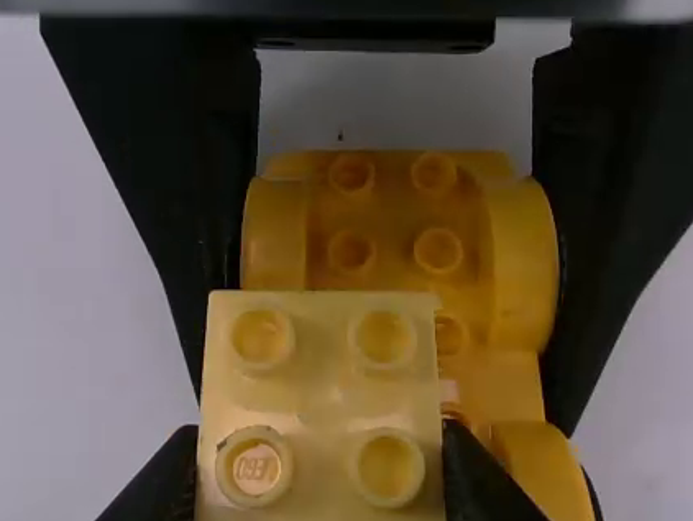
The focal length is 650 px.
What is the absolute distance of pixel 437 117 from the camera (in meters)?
0.160

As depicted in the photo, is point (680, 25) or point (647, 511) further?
point (647, 511)

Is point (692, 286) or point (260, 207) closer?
point (260, 207)

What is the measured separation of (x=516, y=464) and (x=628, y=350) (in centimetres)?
5.4

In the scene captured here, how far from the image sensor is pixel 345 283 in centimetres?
11.1

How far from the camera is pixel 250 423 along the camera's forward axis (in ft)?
0.277

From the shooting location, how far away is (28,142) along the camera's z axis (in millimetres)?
156

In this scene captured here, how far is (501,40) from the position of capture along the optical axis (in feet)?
0.556

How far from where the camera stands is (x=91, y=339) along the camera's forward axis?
0.451 ft

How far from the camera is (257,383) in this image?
86mm

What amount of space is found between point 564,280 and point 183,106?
67mm

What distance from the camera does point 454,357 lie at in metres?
0.110

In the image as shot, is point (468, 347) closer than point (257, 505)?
No

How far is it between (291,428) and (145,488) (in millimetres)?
20

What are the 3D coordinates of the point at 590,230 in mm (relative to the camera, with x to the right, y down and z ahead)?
(37, -5, 100)

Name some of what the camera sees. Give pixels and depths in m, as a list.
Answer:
- pale yellow block [324, 382]: 0.087 m

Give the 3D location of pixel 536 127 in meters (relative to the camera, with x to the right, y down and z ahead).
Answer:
(0.038, -0.027, 0.130)
